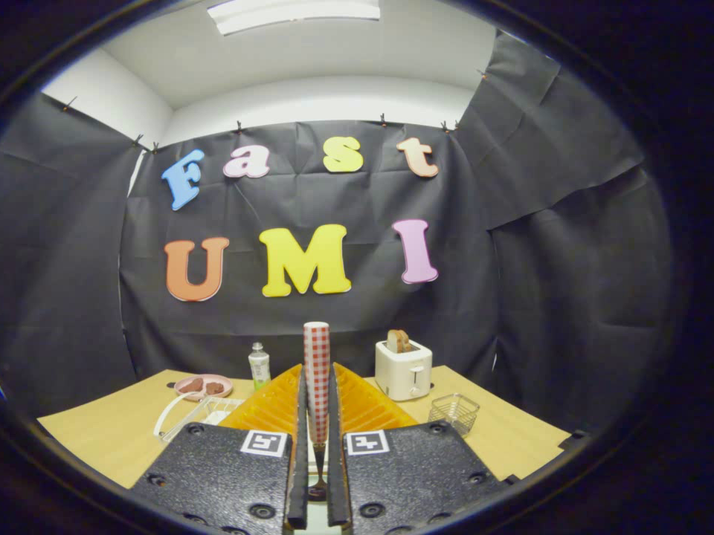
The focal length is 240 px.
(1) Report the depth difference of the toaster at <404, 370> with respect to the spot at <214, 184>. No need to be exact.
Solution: -12 inches.
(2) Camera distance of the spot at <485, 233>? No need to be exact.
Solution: 42 inches.
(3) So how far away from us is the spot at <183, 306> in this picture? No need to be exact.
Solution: 32 inches.
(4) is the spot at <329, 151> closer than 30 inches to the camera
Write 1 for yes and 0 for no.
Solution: 0
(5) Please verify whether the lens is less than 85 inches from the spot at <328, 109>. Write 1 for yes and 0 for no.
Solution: 1
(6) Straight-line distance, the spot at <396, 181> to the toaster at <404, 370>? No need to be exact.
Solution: 36 inches.
